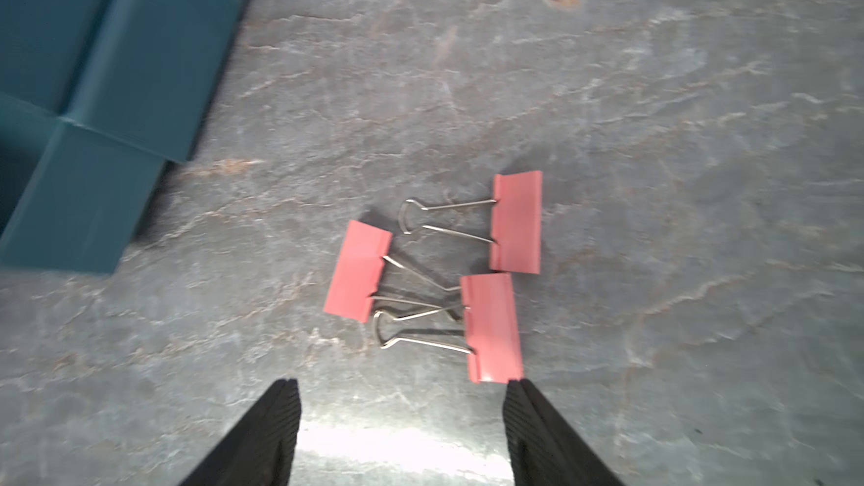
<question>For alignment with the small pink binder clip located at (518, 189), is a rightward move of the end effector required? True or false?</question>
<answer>true</answer>
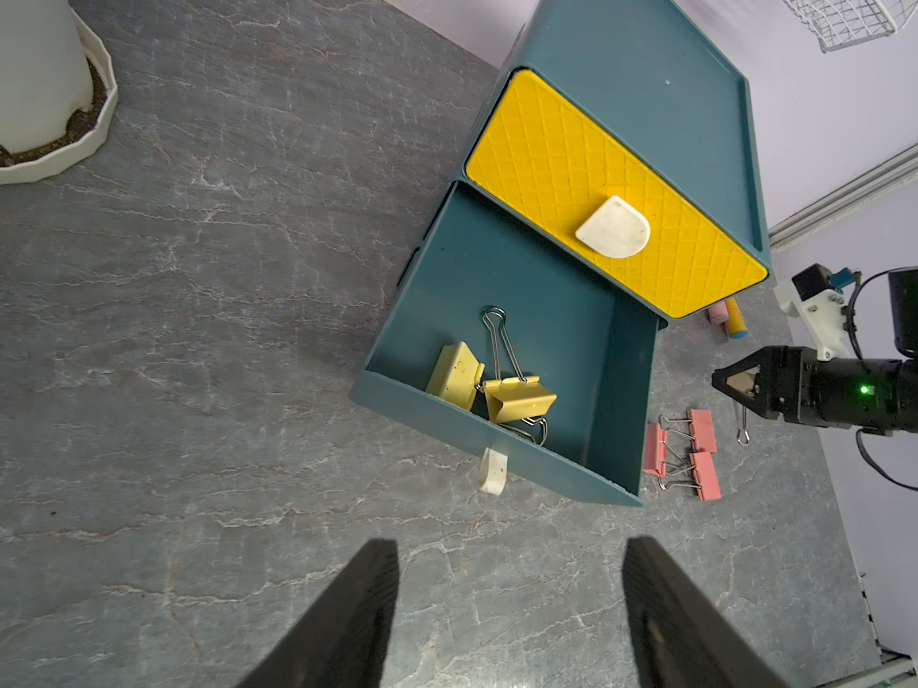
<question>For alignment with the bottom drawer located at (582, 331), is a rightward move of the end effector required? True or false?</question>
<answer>true</answer>
